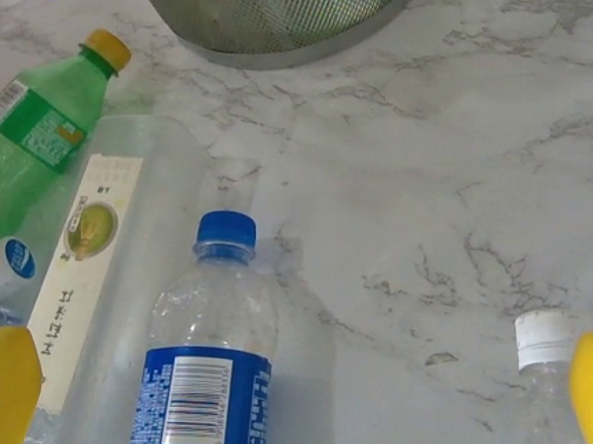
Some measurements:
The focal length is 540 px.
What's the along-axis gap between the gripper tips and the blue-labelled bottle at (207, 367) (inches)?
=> approximately 3.7 inches
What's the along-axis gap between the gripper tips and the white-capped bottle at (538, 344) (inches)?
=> approximately 3.7 inches
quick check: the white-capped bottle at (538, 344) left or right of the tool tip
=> right
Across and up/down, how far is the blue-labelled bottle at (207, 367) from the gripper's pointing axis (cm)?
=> left by 4.0 centimeters, down by 10.3 centimeters
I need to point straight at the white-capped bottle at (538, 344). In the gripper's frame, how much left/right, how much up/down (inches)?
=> right by 3.7 inches, down by 3.5 inches
